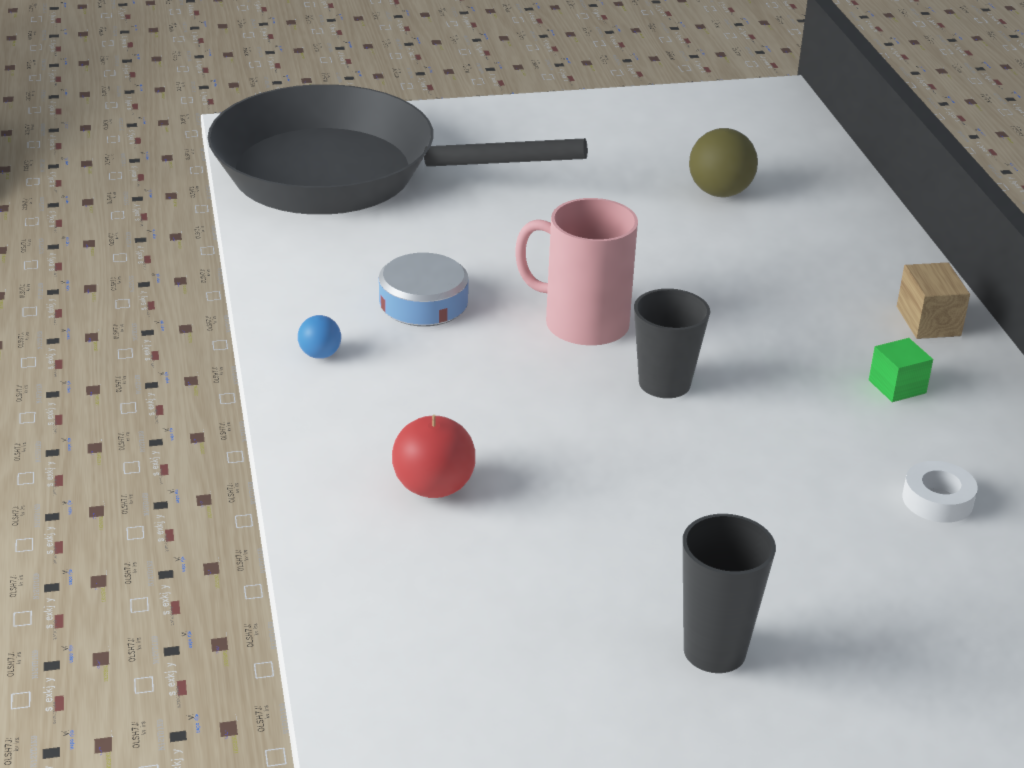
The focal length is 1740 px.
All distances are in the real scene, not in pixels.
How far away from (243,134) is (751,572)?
0.931 meters

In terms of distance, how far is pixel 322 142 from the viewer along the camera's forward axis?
1.931m

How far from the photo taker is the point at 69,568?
2.684m

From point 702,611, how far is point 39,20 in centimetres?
353.9

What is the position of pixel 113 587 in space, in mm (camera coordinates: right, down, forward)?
(-606, 309, 2652)

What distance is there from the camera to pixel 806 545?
1.398 m

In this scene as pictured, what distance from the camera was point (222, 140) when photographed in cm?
187.4

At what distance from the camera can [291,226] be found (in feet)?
5.860

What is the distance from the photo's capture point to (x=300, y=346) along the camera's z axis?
157.9cm

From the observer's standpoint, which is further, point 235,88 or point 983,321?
point 235,88

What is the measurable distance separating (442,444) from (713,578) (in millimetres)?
281

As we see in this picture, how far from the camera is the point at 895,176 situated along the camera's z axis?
1.878 metres

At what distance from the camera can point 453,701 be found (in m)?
1.245

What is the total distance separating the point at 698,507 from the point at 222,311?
1.997 meters

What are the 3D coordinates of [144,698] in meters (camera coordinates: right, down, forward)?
(-0.519, 0.444, 2.465)

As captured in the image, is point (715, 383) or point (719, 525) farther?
point (715, 383)

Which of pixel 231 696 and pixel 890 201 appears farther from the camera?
pixel 231 696
